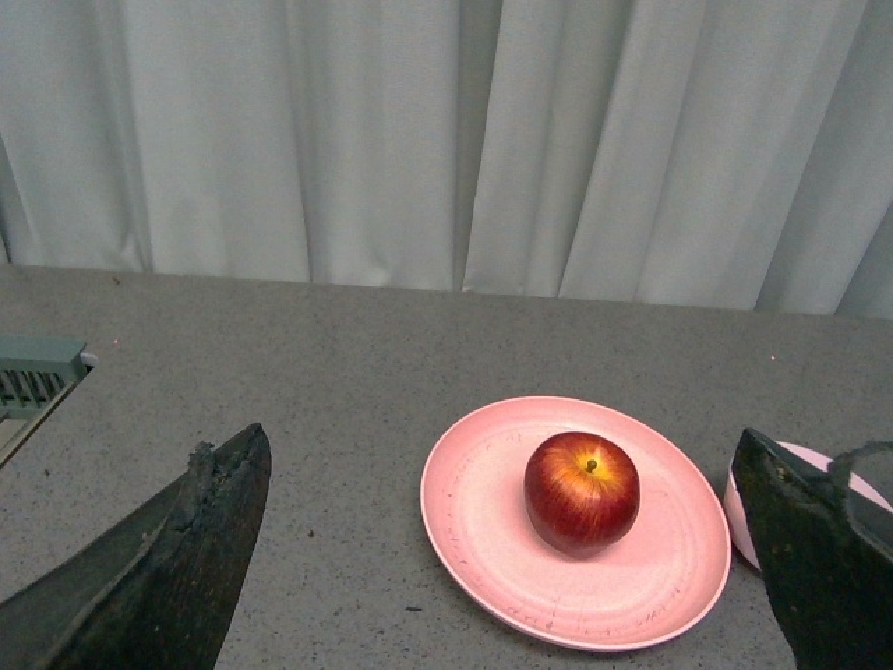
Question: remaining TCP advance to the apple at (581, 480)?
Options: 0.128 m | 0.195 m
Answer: 0.195 m

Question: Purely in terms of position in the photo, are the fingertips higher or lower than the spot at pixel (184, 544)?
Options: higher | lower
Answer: higher

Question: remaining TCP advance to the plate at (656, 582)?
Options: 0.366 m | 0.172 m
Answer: 0.172 m

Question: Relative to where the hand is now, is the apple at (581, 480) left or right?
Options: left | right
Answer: right

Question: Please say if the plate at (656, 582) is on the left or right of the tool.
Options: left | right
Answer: right

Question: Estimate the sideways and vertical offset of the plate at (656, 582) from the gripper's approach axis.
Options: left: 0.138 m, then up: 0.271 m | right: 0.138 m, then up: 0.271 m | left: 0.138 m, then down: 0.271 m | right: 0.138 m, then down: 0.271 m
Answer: right: 0.138 m, then down: 0.271 m

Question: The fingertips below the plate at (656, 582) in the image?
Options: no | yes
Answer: no

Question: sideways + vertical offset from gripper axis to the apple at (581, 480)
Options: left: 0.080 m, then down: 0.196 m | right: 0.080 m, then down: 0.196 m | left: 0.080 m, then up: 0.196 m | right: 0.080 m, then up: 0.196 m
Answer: right: 0.080 m, then down: 0.196 m

